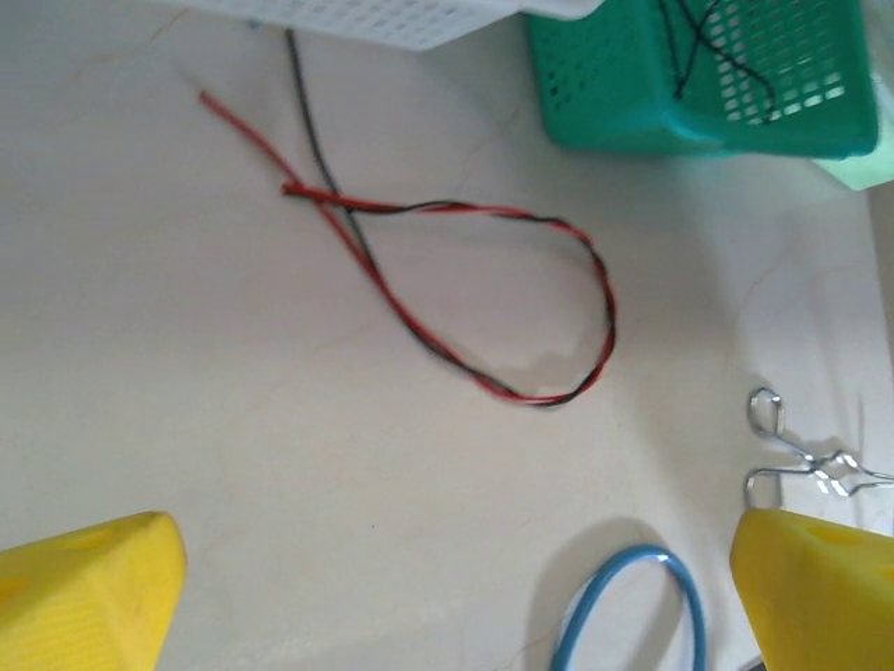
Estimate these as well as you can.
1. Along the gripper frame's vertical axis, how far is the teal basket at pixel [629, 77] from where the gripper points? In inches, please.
Up 2.7 in.
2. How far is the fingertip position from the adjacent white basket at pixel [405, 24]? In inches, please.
About 9.9 in.
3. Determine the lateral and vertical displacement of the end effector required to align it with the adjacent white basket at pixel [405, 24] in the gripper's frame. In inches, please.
Left 0.9 in, up 3.7 in.
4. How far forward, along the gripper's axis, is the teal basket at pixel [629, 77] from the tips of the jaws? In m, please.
About 0.232 m.
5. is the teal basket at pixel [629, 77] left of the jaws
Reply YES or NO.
NO.
